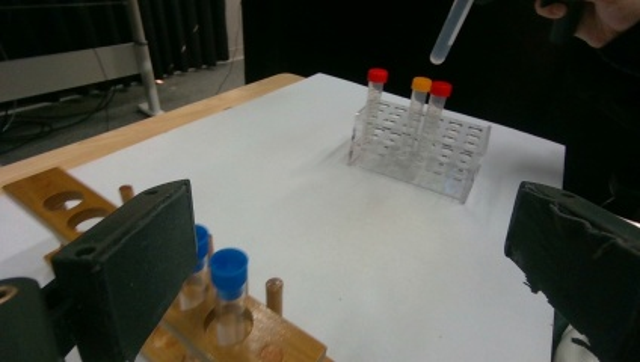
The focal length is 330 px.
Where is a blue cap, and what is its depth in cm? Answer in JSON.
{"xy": [230, 260], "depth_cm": 14.2}
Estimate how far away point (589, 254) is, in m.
0.065
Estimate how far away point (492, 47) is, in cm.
92.2
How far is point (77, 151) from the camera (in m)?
0.449
